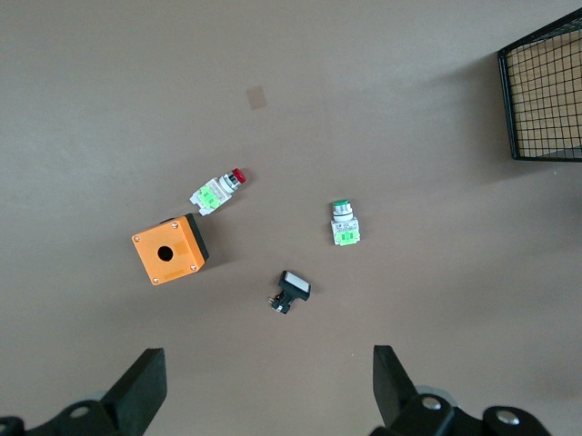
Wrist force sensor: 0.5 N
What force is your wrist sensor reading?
0.5 N
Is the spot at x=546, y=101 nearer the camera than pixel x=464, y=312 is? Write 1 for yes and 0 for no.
1
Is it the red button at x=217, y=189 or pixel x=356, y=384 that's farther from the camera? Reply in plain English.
It would be pixel x=356, y=384.
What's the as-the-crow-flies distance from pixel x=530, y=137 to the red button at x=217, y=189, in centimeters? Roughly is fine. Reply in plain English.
Straight line: 45 cm.
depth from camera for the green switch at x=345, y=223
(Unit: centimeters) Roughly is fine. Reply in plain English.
I'd say 51 cm.
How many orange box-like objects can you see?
There is one orange box-like object.
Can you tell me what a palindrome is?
A palindrome is a word or phrase that reads the same forwards and backwards.
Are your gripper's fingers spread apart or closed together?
Spread apart
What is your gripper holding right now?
My gripper isn't holding anything.
